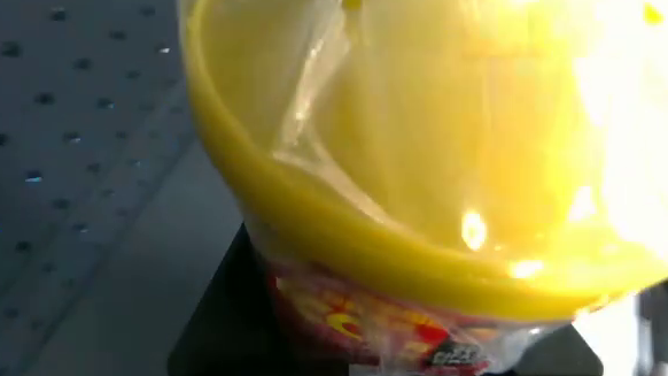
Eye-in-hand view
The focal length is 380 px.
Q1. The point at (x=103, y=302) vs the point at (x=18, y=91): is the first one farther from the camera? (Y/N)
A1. Y

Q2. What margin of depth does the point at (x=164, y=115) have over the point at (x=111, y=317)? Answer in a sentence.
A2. The gap is 0.037 m.

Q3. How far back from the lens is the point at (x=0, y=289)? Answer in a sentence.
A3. The camera is 0.177 m from the point at (x=0, y=289).

